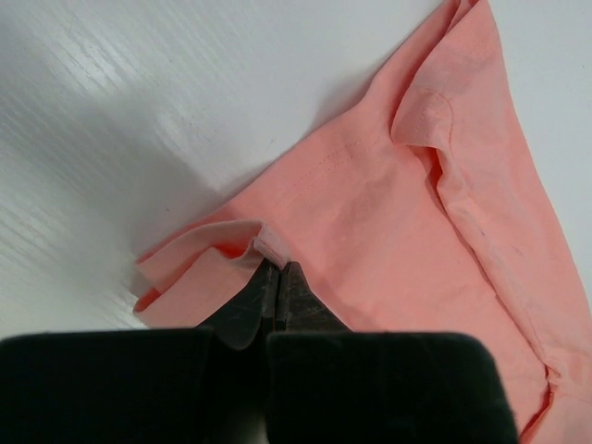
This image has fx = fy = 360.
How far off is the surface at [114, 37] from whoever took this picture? 14.7 centimeters
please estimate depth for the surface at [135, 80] 15.4 centimeters
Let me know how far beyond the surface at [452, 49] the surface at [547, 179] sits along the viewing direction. 8.9 centimeters
